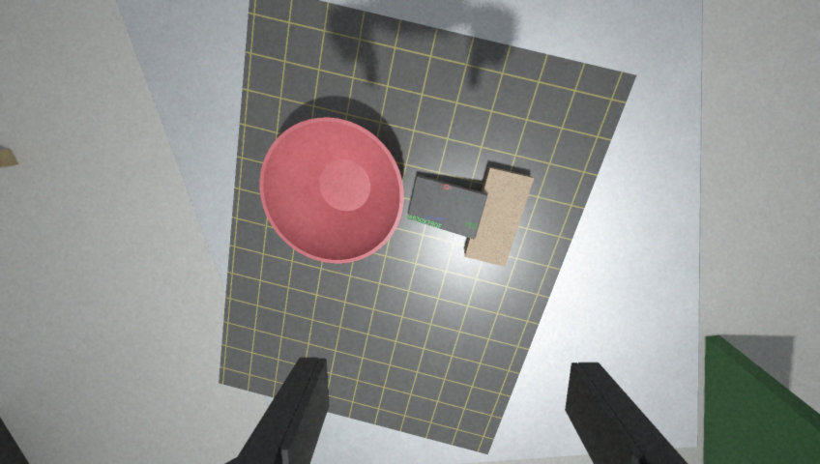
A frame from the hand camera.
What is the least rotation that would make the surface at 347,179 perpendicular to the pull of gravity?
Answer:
0 deg
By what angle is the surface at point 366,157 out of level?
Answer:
48 deg
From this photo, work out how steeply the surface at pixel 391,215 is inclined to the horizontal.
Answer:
59 deg
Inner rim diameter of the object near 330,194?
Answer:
13.8 centimeters
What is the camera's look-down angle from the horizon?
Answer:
72 deg
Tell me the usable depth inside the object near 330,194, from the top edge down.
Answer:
5.2 centimeters
